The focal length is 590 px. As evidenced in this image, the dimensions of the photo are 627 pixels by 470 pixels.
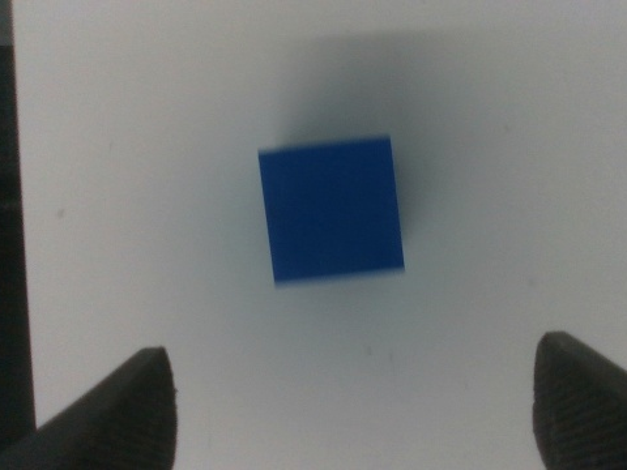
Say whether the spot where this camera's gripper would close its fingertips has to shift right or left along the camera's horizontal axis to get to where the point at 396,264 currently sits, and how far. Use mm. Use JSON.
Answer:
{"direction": "right", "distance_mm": 20}

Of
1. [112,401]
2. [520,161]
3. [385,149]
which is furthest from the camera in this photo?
[520,161]

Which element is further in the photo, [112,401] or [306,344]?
[306,344]

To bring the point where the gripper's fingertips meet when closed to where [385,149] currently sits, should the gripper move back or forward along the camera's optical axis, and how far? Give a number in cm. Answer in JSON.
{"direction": "forward", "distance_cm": 9.6}

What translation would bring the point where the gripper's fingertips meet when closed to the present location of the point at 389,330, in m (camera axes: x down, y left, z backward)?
(0.015, -0.025, -0.151)

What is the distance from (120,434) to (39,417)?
0.215m

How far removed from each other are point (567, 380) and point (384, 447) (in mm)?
186

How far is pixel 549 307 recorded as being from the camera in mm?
263

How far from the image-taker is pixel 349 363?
0.888ft

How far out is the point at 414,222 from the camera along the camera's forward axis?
266 mm

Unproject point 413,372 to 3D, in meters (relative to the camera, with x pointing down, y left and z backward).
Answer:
(0.063, -0.046, -0.269)

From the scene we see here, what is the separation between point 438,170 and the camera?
26.4cm

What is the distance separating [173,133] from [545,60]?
0.169 metres

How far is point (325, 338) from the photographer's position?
0.271m

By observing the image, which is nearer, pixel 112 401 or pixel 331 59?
pixel 112 401

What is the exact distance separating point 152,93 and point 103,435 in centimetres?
20.6

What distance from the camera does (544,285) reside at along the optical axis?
26.3 cm

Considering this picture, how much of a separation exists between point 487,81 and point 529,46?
0.078ft

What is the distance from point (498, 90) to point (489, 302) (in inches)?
3.75

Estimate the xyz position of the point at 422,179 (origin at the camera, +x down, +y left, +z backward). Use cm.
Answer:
(-2.5, -4.9, -26.4)

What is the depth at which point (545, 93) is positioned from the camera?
25.9cm

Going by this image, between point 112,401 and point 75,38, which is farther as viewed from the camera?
point 75,38

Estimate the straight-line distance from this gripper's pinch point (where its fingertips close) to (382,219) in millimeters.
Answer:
103

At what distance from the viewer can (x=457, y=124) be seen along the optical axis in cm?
26.2

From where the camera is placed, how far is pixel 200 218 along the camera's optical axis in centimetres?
27.1

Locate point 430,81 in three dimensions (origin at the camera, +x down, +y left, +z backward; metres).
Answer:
(-0.069, -0.052, -0.262)

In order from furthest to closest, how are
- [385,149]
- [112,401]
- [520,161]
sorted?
[520,161] > [385,149] > [112,401]
